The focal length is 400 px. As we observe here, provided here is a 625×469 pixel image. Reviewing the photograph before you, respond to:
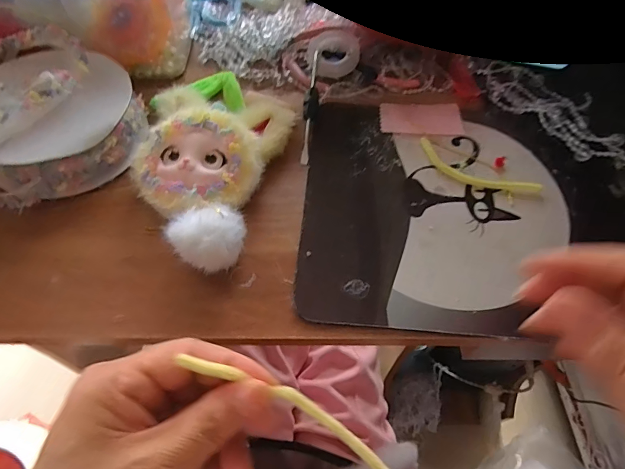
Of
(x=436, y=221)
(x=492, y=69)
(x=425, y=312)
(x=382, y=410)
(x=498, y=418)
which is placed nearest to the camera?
(x=425, y=312)

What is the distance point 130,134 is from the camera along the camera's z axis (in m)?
0.322

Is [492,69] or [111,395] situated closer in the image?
[111,395]

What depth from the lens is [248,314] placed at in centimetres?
26.3

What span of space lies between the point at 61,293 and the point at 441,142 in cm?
31.4

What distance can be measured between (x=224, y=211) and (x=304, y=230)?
0.062m

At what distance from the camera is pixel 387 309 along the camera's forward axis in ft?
0.858

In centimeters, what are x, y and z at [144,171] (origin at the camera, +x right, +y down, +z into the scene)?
(-12.1, -4.6, 29.0)

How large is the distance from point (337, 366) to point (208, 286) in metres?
0.226

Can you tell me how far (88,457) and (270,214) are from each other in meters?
0.188

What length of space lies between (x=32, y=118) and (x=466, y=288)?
33.3cm

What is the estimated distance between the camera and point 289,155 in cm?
33.4

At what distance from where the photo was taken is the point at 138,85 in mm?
394

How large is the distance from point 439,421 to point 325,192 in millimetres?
702

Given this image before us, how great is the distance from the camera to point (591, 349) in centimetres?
14.8

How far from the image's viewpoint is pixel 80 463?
152 mm

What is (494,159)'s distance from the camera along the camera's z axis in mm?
330

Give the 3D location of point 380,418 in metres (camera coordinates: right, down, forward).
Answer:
(0.073, 0.199, 0.434)

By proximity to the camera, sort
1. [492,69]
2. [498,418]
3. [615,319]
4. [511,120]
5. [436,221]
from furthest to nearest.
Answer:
[498,418]
[492,69]
[511,120]
[436,221]
[615,319]

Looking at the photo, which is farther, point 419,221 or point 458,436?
point 458,436

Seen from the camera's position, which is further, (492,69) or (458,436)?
(458,436)

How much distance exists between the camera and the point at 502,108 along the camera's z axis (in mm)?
366

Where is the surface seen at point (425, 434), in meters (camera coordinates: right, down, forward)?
(0.230, 0.409, 0.820)
